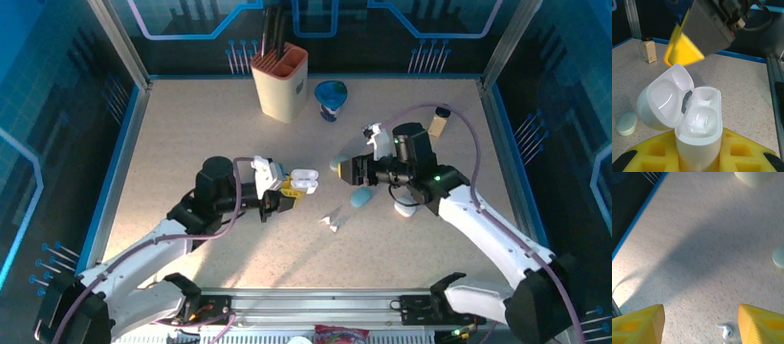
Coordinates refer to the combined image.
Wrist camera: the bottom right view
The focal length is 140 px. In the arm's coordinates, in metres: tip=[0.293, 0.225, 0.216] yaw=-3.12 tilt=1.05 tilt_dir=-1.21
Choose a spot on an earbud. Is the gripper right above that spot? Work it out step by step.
Earbud: at (726, 330)
Where the gripper would land: (758, 326)
Offset right in the picture ≈ -0.055 m
Offset up in the picture ≈ -0.005 m
Picture right, in the arm's axes = (cos(yaw), sin(yaw)) = (cos(-3.12), sin(-3.12)) = (-1.000, -0.022)
Picture up, in the arm's axes = (-sin(yaw), cos(yaw)) = (0.022, -1.000)
Move = offset right × picture right + offset up × picture up = -0.055 × (-1.000, -0.022) + (-0.005) × (0.022, -1.000) = (0.055, 0.006) m
Target = tip + move = (0.293, 0.225) + (0.055, 0.006) = (0.348, 0.231) m
Distance to move = √(0.055² + 0.006²) = 0.055 m
Lined up (within 0.02 m)? 0.055 ≥ 0.02, so no
